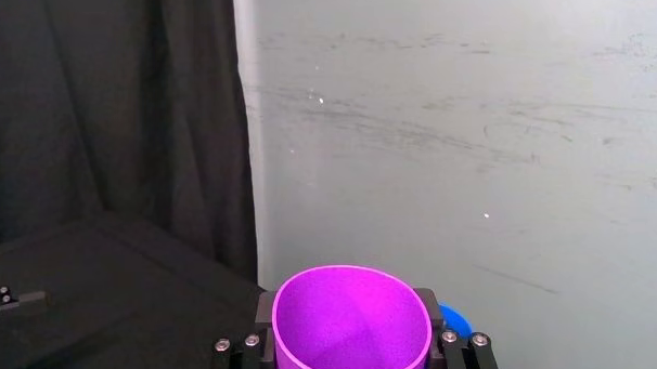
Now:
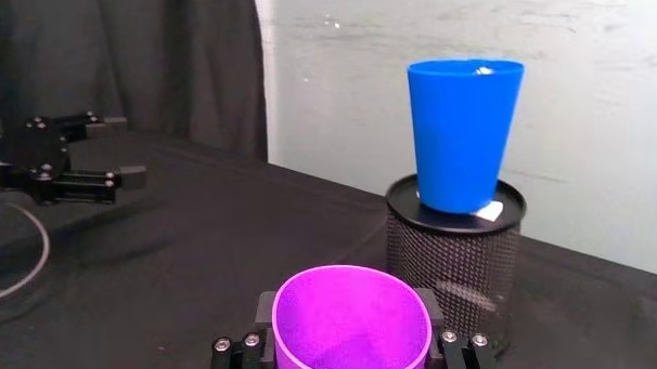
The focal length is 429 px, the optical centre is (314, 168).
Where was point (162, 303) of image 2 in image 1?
out of view
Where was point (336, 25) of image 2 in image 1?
[320, 100]
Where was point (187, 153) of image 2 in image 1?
[154, 249]
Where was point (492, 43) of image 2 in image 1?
[480, 140]
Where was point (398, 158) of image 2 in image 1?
[385, 242]
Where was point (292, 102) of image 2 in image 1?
[278, 170]
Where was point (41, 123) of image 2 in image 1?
out of view
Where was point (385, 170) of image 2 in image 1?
[372, 252]
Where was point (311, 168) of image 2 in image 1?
[299, 238]
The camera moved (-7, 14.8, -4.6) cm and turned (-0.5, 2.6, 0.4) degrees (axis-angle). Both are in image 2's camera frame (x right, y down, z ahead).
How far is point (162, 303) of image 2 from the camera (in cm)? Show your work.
Same point in image 1: out of view, so can't triangulate
Estimated depth ≈ 33.1 cm
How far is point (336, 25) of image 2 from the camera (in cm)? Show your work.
Same point in image 1: (320, 100)
Lens distortion: small
With the camera's turn undone = (320, 100) rotated by (0.5, -2.6, -0.4) degrees = (300, 96)
Parallax in y = 96 - 25 = 71 px
Pixels from centre = 96 - 168 = -72 px
Depth = (focal length × move down - pixels from centre × move ahead) / parallax = (429 × 14.8 - (-72) × (-4.6)) / 71 = (6349.2 - 331.2) / 71 = 6018 / 71 = 84.8 cm
